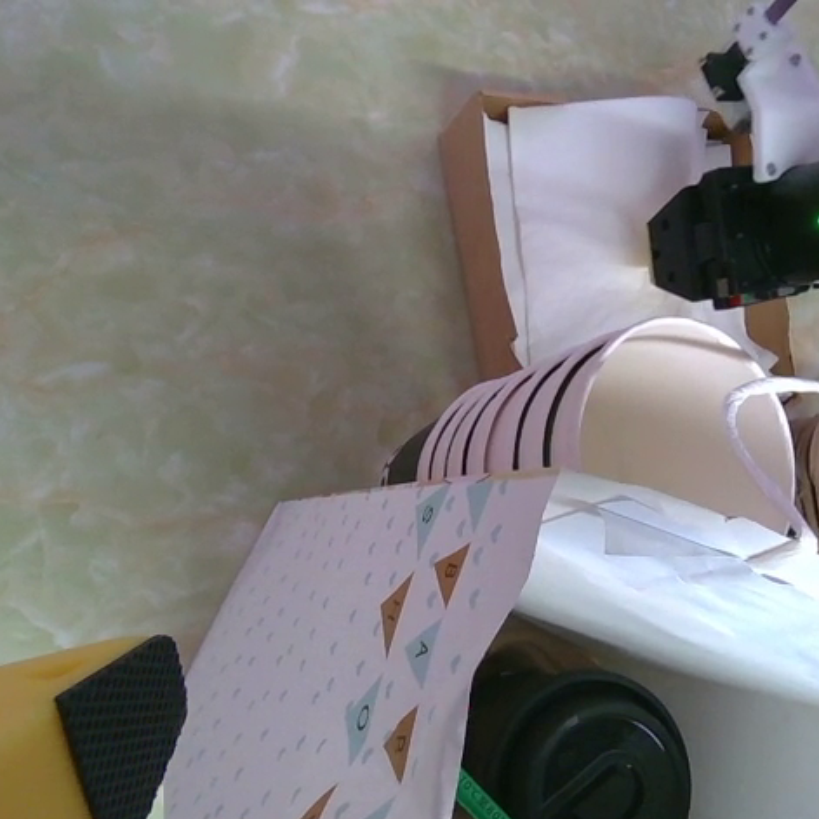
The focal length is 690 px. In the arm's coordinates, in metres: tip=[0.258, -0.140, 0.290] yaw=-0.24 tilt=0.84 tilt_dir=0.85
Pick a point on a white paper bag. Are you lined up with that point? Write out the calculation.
White paper bag: pixel (364, 661)
Where the gripper would land if lowered vertically: (418, 612)
Gap right in the picture ≈ -0.001 m
Gap up in the picture ≈ -0.013 m
Picture right, in the arm's axes = (cos(yaw), sin(yaw)) = (cos(-0.24), sin(-0.24)) = (0.971, -0.238)
Picture up, in the arm's axes = (-sin(yaw), cos(yaw)) = (0.238, 0.971)
Move = gap right * picture right + gap up * picture up = -0.001 * (0.971, -0.238) + (-0.013) * (0.238, 0.971) = (-0.004, -0.012) m
New position = tip + move = (0.258, -0.140) + (-0.004, -0.012) = (0.254, -0.152) m
Distance to move = sqrt((-0.004)^2 + (-0.012)^2) = 0.013 m
Lined up (within 0.02 m)? 0.013 < 0.02, so yes
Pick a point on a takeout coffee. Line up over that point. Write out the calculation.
Takeout coffee: pixel (592, 759)
Where the gripper would land if lowered vertically: (418, 612)
Gap right in the picture ≈ 0.112 m
Gap up in the picture ≈ -0.063 m
Picture right, in the arm's axes = (cos(yaw), sin(yaw)) = (cos(-0.24), sin(-0.24)) = (0.971, -0.238)
Picture up, in the arm's axes = (-sin(yaw), cos(yaw)) = (0.238, 0.971)
Move = gap right * picture right + gap up * picture up = 0.112 * (0.971, -0.238) + (-0.063) * (0.238, 0.971) = (0.094, -0.088) m
New position = tip + move = (0.258, -0.140) + (0.094, -0.088) = (0.352, -0.228) m
Distance to move = sqrt(0.094^2 + (-0.088)^2) = 0.129 m
Lined up before moving (within 0.02 m)? 0.129 >= 0.02, so no
